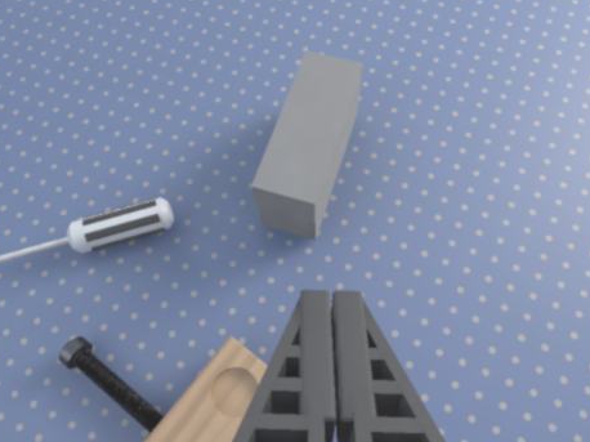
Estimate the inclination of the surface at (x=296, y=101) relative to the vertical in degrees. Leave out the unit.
90

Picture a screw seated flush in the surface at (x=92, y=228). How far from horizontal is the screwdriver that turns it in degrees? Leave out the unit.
82

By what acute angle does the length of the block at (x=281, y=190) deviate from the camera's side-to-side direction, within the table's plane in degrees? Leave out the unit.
72

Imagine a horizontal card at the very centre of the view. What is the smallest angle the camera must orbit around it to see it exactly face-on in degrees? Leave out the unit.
23

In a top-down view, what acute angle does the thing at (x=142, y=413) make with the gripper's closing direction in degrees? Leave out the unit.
35

